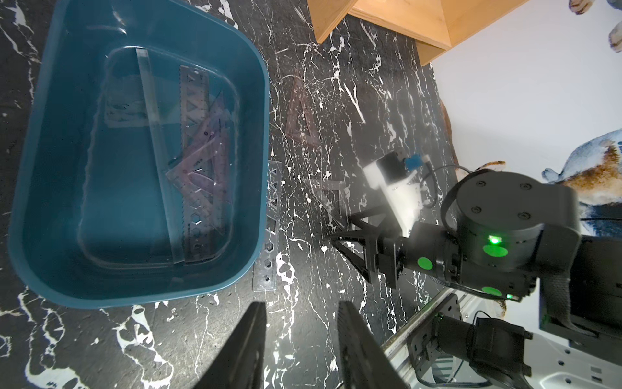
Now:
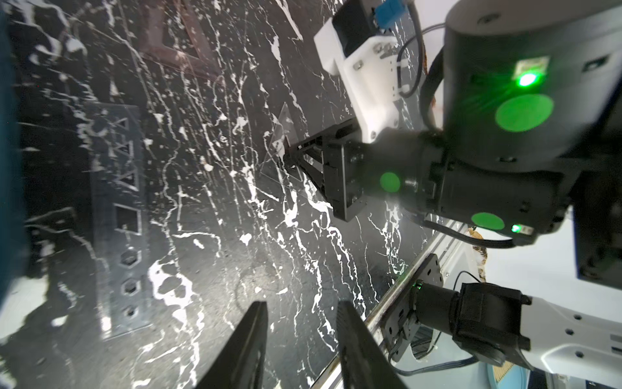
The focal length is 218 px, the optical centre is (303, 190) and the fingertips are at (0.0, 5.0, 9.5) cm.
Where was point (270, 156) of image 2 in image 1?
[342, 197]
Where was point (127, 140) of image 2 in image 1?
[275, 180]
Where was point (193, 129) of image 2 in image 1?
[304, 176]
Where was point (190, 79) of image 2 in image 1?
[305, 148]
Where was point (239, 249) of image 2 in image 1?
[320, 255]
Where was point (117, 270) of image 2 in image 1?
[263, 252]
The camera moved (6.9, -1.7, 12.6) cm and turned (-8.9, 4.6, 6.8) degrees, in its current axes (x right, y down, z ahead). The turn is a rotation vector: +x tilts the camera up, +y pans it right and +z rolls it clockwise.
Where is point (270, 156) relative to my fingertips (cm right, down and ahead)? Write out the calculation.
Match in image 1: (342, 197)
Lens distortion: small
Without the rotation = (342, 197) rotated by (8.9, -4.6, -6.8) degrees = (323, 160)
Parallax in x = 323 - 270 = 53 px
Pixels from centre = 323 - 303 = 20 px
Depth = (focal length × move right - pixels from centre × move ahead) / parallax = (218 × 6.9 - 20 × 12.6) / 53 = (1504.2 - 252) / 53 = 1252.2 / 53 = 23.6 cm
Right of the camera ≈ -3.6 cm
Down from the camera ≈ -3.4 cm
Offset = (right, down, depth) - fingertips = (-3.6, -3.4, 23.6) - (0.0, 5.0, 9.5) = (-3.6, -8.4, 14.1) cm
Between the fingers? no
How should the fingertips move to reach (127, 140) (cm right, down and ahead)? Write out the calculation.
Match in image 1: (275, 180)
Lens distortion: small
Without the rotation = (275, 180) rotated by (8.9, -4.6, -6.8) degrees = (253, 150)
Parallax in x = 253 - 127 = 126 px
Pixels from centre = 253 - 303 = -50 px
Depth = (focal length × move right - pixels from centre × move ahead) / parallax = (218 × 6.9 - (-50) × 12.6) / 126 = (1504.2 - (-630)) / 126 = 2134.2 / 126 = 16.9 cm
Right of the camera ≈ -13.7 cm
Down from the camera ≈ -3.6 cm
Offset = (right, down, depth) - fingertips = (-13.7, -3.6, 16.9) - (0.0, 5.0, 9.5) = (-13.7, -8.6, 7.4) cm
Between the fingers? no
